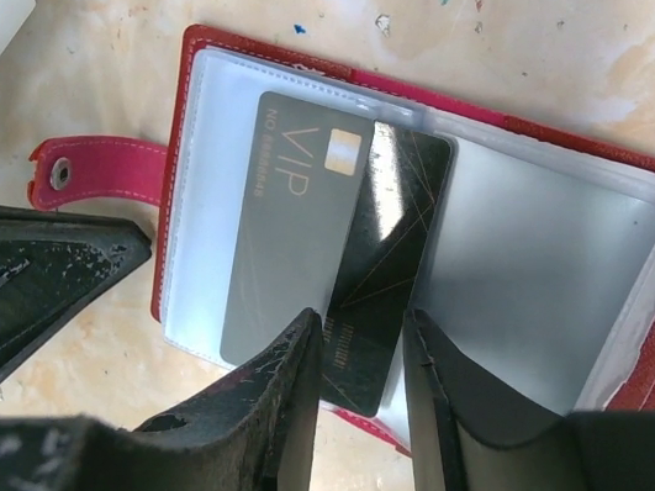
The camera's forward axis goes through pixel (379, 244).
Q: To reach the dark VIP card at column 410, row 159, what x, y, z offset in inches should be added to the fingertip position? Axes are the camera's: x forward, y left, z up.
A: -0.4, -0.5, 1.7
